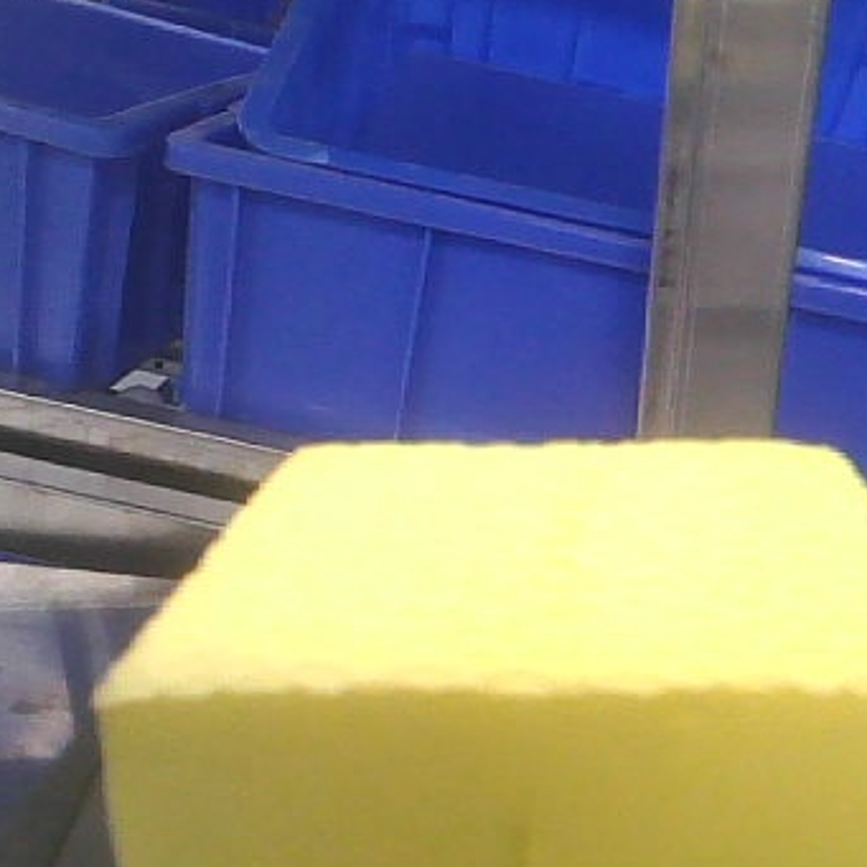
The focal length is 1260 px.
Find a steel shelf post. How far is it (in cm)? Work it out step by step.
Location: (748, 141)
Endpoints: (662, 144), (807, 154)
Size in the image = √((807 - 662)² + (154 - 144)²) = 145 px
Real size ≈ 6.1 cm
Depth = focal length × real size / size in the image = 1260 × 6.1 / 145 = 53.0 cm
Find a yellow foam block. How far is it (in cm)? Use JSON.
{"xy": [560, 753], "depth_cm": 7.2}
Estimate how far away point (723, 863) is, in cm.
7.5
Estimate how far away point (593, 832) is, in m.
0.07
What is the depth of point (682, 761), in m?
0.07
